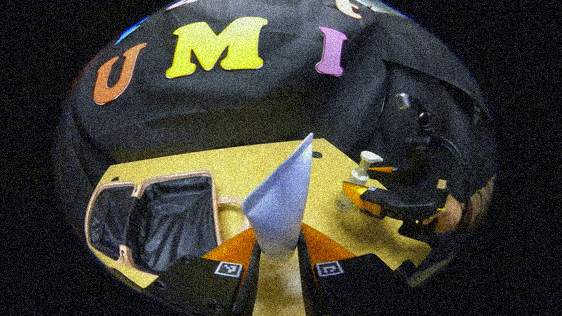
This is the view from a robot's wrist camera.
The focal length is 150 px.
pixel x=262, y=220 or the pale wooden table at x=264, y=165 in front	Pixel x=262, y=220.
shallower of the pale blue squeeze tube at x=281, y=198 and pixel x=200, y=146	The pale blue squeeze tube at x=281, y=198.
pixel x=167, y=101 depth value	34.6 cm.
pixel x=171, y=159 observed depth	45.6 cm.
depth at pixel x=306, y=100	52.9 cm.
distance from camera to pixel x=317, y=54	41.7 cm.
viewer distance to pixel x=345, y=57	44.7 cm.
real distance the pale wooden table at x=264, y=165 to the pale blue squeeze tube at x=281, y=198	40.5 cm.
